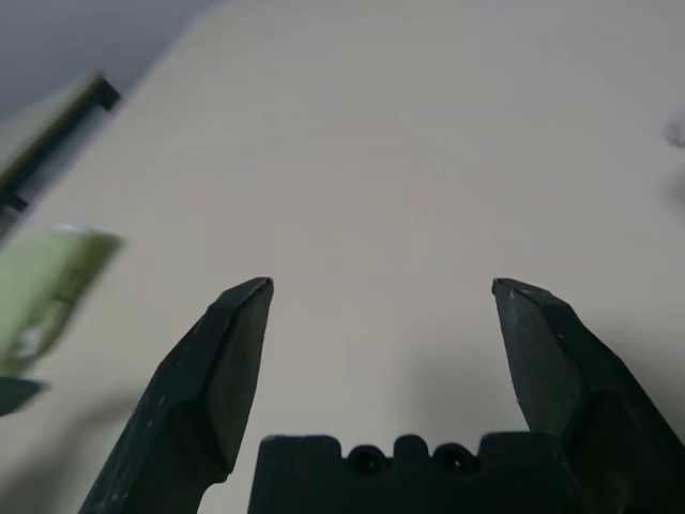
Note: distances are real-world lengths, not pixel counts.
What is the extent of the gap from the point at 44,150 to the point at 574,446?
1.398 m

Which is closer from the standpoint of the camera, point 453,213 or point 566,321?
point 566,321

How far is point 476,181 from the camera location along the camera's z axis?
10.52 inches

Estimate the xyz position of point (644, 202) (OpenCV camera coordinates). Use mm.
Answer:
(155, -30, 207)

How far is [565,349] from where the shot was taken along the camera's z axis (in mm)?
83

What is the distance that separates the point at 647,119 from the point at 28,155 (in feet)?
4.345

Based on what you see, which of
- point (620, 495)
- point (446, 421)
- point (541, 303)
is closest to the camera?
point (620, 495)

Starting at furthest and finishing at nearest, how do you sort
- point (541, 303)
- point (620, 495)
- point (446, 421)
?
point (446, 421) → point (541, 303) → point (620, 495)

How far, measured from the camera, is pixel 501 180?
0.258m

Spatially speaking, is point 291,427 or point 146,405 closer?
point 146,405

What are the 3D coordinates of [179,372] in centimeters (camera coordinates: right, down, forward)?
(-2.9, 2.0, 7.8)

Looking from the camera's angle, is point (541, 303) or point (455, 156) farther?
point (455, 156)

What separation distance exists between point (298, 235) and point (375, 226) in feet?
0.204

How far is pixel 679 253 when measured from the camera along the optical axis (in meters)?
0.184

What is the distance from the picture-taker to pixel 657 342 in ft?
0.546

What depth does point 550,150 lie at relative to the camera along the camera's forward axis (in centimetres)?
25.7

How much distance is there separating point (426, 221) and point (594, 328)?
11.3 centimetres

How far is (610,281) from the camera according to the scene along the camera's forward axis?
19.0cm

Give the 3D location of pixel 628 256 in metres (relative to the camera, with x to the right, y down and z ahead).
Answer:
(0.137, -0.003, 0.194)

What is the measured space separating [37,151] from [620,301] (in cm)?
135.9

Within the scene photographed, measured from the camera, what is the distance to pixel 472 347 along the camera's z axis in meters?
0.194

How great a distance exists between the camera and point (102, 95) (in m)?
1.299
